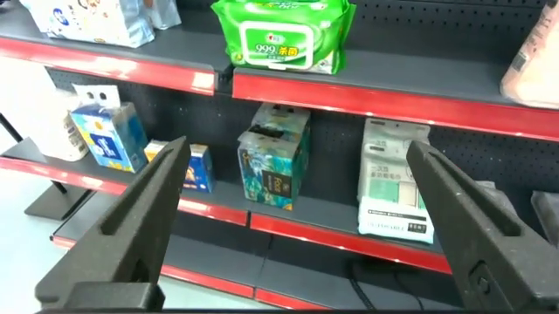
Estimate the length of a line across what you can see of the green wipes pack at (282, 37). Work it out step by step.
Actual size: about 18.9 cm
Opposite edges: (225, 37), (346, 37)
Size in the image = 346 - 225 = 121 px
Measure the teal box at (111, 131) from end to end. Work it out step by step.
Actual size: about 19.2 cm
Opposite edges: (100, 105), (128, 171)
Size in the image = sqrt((128 - 100)^2 + (171 - 105)^2) = 72 px
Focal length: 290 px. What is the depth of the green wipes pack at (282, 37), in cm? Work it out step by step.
Distance = focal length * actual size / size in the image = 290 * 18.9 / 121 = 45.3 cm
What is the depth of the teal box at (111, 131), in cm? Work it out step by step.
Distance = focal length * actual size / size in the image = 290 * 19.2 / 72 = 77.3 cm
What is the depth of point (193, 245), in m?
1.029
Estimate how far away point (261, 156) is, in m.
0.637
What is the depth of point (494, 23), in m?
0.571
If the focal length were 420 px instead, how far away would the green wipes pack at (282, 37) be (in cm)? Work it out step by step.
Distance = focal length * actual size / size in the image = 420 * 18.9 / 121 = 65.6 cm
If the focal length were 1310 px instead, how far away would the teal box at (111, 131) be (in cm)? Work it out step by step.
Distance = focal length * actual size / size in the image = 1310 * 19.2 / 72 = 349.3 cm
